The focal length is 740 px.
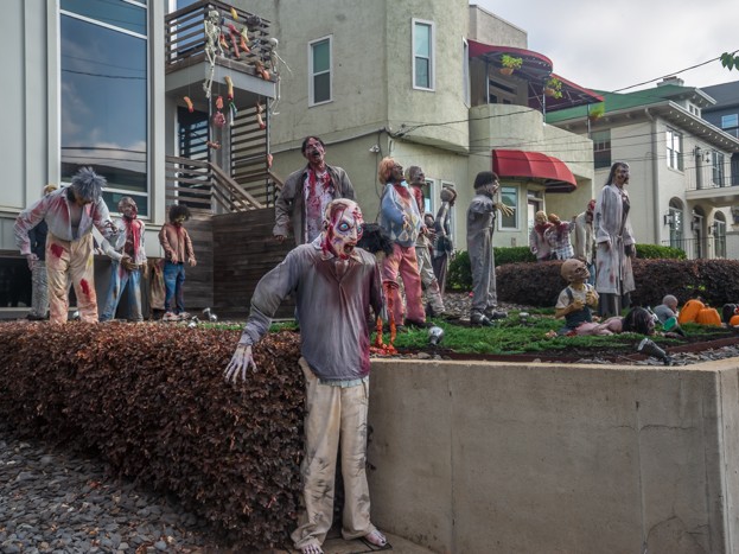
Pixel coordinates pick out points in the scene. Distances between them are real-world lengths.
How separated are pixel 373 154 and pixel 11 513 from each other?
51.6ft

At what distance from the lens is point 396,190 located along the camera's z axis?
7.87 metres

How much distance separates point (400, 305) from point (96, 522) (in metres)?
3.87

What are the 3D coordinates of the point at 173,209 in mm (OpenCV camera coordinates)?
(-2982, -1030, 11223)

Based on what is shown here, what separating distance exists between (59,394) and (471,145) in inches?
698

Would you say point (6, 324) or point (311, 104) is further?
point (311, 104)

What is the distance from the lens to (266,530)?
14.2ft

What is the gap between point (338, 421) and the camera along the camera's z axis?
465 cm

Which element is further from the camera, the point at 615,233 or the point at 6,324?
the point at 615,233

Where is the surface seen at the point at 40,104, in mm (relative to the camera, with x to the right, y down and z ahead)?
(-4863, -2546, 10910)

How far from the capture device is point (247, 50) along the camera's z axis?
16730 mm

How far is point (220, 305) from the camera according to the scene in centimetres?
1431

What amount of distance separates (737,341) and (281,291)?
387 centimetres

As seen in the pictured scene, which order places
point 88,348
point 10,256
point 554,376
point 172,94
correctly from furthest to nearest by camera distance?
point 172,94 > point 10,256 > point 88,348 > point 554,376

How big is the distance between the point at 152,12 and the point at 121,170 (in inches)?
114

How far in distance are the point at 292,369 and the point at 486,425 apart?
4.15 ft

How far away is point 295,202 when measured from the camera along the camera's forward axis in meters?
7.32

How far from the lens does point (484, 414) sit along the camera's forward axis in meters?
4.60

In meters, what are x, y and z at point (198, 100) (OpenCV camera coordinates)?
(-3.91, -4.05, 16.88)

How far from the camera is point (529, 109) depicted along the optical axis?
22.2 m

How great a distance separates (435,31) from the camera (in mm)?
19915

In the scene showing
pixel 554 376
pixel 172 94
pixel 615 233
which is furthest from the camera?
pixel 172 94

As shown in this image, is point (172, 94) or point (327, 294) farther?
point (172, 94)
